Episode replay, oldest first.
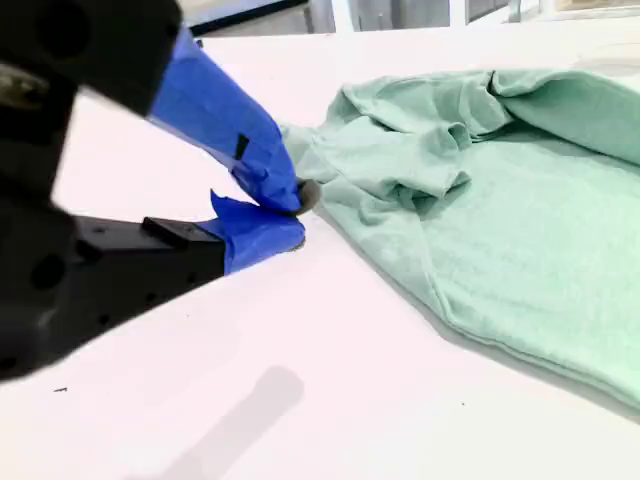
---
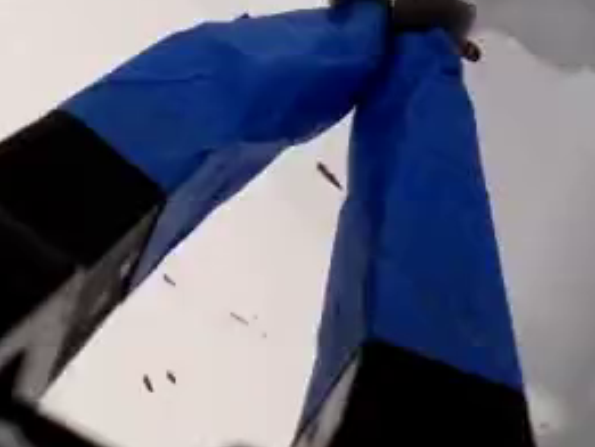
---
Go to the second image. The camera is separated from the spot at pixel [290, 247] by 21.0 cm.
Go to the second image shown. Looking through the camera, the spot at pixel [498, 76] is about 16.7 cm away.
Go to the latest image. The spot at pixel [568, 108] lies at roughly 16.1 cm from the camera.
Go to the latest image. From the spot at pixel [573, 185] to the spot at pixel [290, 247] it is 6.2 cm.
